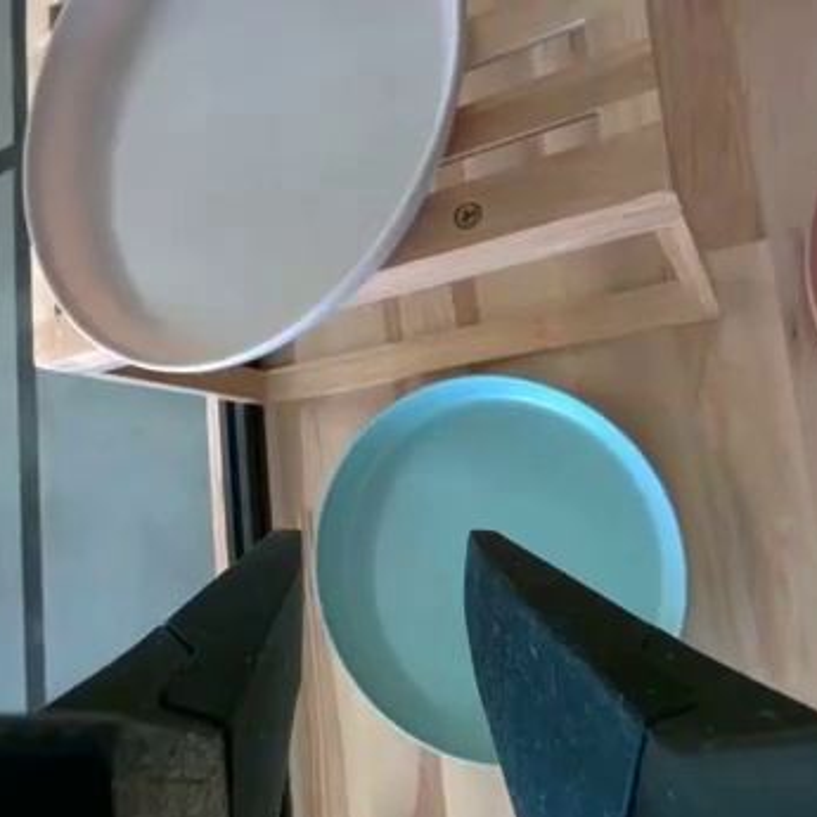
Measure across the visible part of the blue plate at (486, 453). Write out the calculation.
True span ≈ 18.4 cm
Edges: (342, 655), (634, 448)
Span in pixels = √((634 - 342)² + (655 - 448)²) = 358 px
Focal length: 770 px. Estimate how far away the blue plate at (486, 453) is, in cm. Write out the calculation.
Depth = focal length × true span / span in pixels = 770 × 18.4 / 358 = 39.6 cm
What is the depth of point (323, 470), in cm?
44.6
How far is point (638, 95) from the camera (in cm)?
20.4
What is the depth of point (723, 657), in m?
0.330
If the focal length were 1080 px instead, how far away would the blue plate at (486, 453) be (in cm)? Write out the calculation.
Depth = focal length × true span / span in pixels = 1080 × 18.4 / 358 = 55.5 cm
